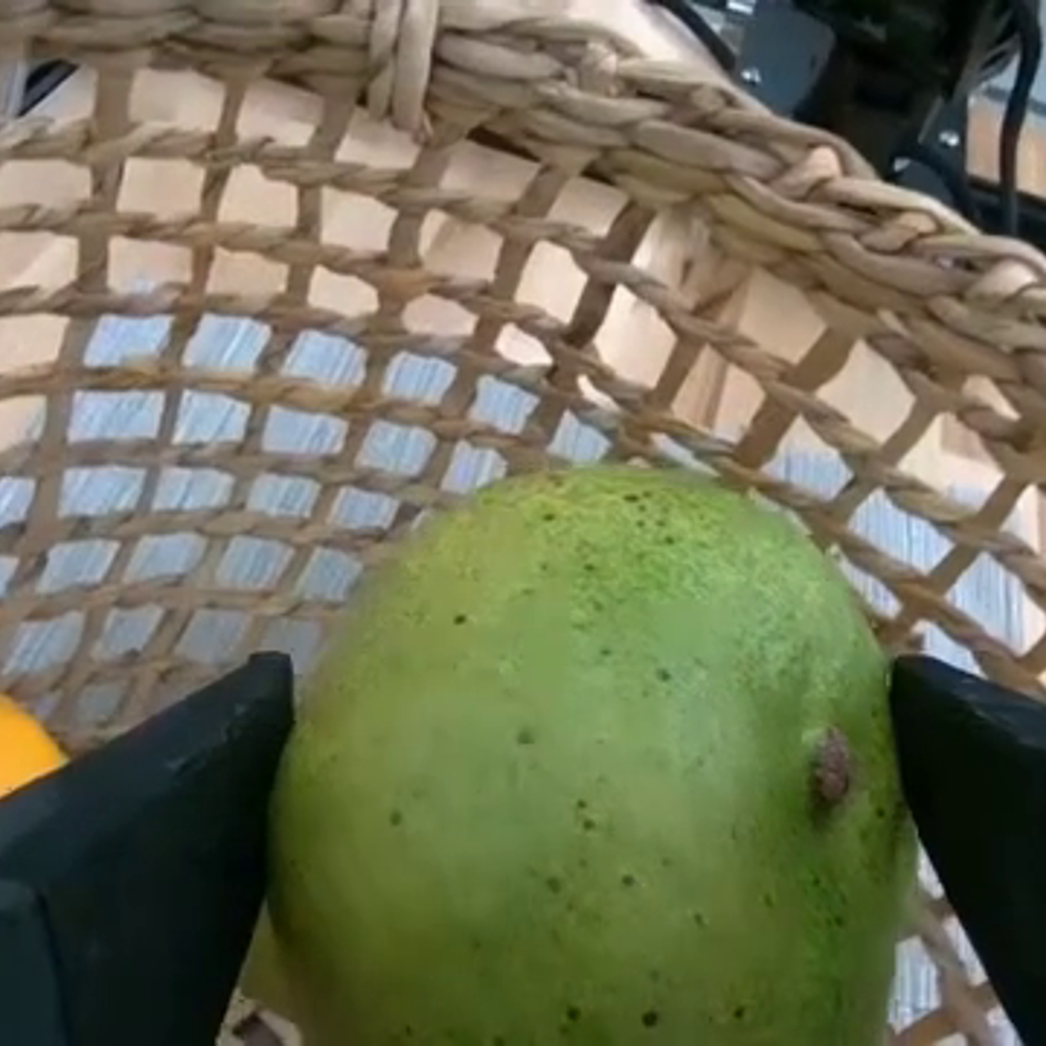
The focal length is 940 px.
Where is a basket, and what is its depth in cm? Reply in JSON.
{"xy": [178, 387], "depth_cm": 23.2}
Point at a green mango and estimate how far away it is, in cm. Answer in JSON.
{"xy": [597, 846], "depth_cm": 7.5}
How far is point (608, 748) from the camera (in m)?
0.08
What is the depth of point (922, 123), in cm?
40.3
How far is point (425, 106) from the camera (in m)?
0.17
